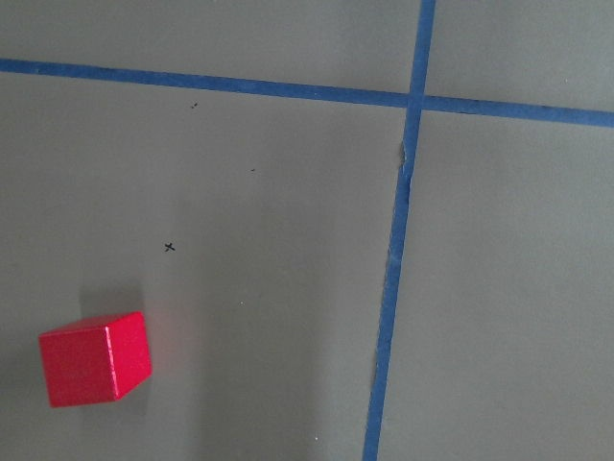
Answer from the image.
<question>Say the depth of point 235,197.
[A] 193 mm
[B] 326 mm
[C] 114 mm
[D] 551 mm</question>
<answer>B</answer>
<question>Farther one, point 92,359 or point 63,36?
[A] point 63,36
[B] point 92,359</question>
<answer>A</answer>
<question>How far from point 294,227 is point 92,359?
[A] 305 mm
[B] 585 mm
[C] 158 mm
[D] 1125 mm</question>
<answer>C</answer>
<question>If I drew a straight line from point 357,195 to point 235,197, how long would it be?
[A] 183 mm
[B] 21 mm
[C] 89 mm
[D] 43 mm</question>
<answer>C</answer>
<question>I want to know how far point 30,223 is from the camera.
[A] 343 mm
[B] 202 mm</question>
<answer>A</answer>
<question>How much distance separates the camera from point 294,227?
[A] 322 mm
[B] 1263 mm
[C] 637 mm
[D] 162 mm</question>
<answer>A</answer>
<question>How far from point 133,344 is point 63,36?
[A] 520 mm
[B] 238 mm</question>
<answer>B</answer>
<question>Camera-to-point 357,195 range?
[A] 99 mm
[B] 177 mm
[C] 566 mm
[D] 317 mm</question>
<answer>D</answer>
